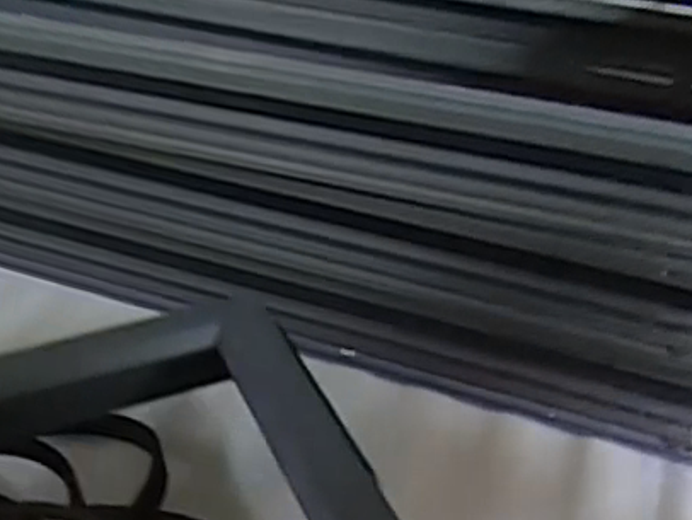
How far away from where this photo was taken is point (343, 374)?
0.869 meters

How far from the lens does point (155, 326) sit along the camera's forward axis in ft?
2.278

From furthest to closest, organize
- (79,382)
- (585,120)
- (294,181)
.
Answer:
(294,181), (585,120), (79,382)

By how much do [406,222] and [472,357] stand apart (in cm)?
12.6

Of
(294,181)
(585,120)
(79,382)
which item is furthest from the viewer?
(294,181)

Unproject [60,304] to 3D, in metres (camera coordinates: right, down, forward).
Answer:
(-0.281, 0.043, 0.970)

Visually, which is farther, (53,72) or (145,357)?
(53,72)

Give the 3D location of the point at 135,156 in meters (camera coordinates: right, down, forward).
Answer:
(-0.186, -0.091, 0.888)

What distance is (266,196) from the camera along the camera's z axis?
859 millimetres

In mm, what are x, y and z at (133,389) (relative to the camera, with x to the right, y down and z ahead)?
(-152, 92, 702)

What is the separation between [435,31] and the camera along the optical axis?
127.7 centimetres

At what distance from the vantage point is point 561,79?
1.234 metres

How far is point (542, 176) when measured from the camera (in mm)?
774

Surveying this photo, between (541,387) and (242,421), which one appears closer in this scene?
(242,421)

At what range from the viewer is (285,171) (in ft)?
2.752

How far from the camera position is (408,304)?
0.847 metres

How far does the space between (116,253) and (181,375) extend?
264mm

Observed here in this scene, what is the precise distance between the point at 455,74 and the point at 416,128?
0.494 meters

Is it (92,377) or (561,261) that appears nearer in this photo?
(92,377)

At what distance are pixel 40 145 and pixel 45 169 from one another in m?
0.022

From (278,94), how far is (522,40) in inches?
19.76

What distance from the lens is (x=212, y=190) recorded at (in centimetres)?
87.6

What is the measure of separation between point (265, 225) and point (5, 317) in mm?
307
